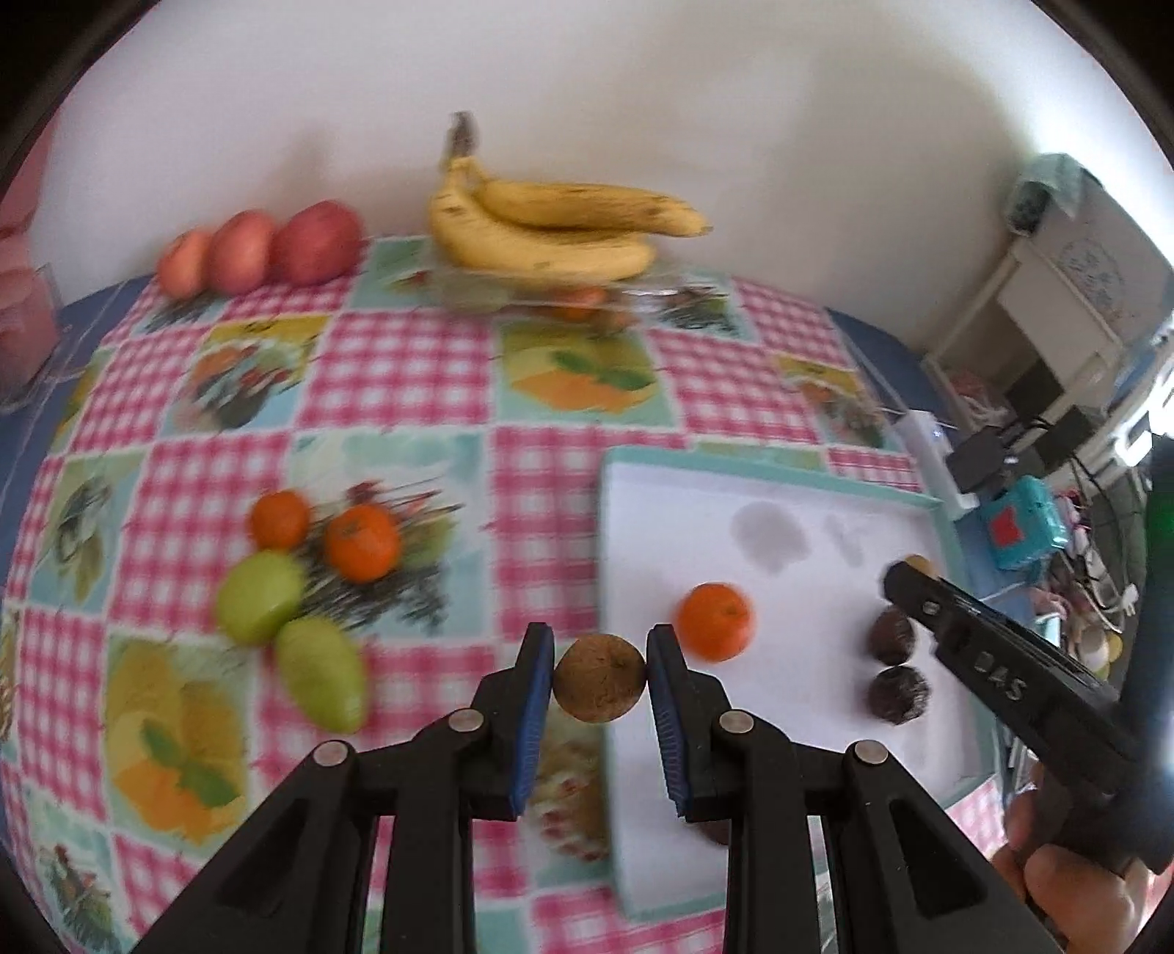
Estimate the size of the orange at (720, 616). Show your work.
Real size ≈ 3.6 cm
Edge pixels: (692, 652), (740, 591)
Apparent size = √((740 - 692)² + (652 - 591)²) = 78 px
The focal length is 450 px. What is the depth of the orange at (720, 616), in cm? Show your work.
Depth = focal length × real size / apparent size = 450 × 3.6 / 78 = 20.8 cm
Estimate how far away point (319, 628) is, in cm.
15.7
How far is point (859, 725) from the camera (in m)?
0.219
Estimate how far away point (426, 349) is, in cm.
27.5
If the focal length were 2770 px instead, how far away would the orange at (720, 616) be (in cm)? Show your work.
Depth = focal length × real size / apparent size = 2770 × 3.6 / 78 = 127.8 cm
